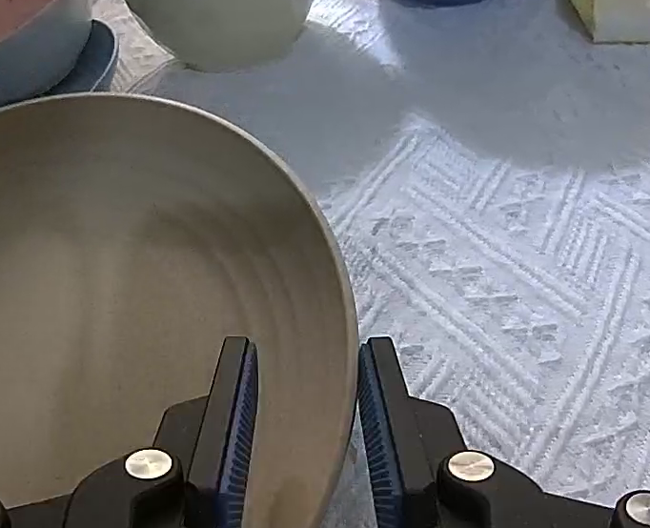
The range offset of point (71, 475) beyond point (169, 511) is 8 centimeters.
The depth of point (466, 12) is 31 centimeters.
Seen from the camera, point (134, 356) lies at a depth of 18 centimeters.
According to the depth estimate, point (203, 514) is 8 centimeters from the camera.
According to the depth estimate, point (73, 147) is 20 centimeters from the camera.
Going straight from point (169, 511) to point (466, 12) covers 31 centimeters.
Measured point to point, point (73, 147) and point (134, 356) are 8 centimeters apart.
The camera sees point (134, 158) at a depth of 19 centimeters.
